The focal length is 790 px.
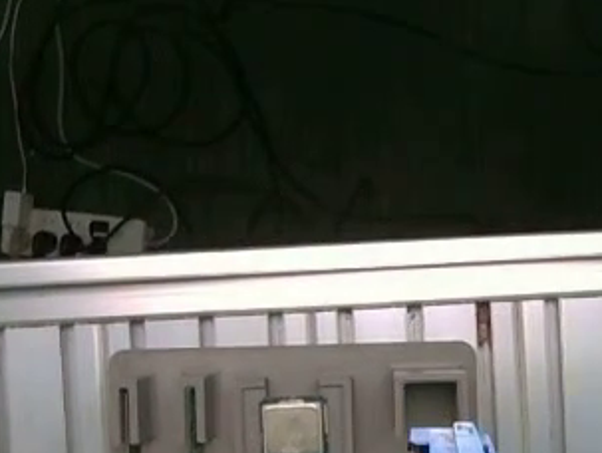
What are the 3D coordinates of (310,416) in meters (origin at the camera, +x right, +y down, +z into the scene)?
(0.006, 0.104, 0.428)

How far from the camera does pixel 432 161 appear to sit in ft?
4.210

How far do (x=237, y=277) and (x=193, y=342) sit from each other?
45 millimetres

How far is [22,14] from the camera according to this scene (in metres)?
1.386

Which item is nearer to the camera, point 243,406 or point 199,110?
point 243,406

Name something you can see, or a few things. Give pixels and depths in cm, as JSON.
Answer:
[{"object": "white power strip", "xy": [66, 231], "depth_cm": 130.0}, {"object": "dark floor", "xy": [386, 62], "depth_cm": 130.8}, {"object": "square processor chip", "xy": [291, 430], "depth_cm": 42.8}]

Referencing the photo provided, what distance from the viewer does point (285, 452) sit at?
0.428 m

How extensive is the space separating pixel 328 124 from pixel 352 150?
0.057 meters

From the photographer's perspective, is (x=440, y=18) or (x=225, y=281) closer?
(x=225, y=281)

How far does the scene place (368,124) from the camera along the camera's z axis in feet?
4.265

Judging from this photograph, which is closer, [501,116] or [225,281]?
[225,281]

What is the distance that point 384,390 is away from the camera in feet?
1.430

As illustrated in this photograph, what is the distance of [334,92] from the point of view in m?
1.311

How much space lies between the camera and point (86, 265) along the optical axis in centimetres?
46.9

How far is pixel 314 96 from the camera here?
1313 mm

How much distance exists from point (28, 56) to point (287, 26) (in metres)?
0.418

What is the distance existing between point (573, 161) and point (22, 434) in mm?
1028

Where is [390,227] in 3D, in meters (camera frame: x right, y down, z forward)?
(0.147, 0.002, 1.277)
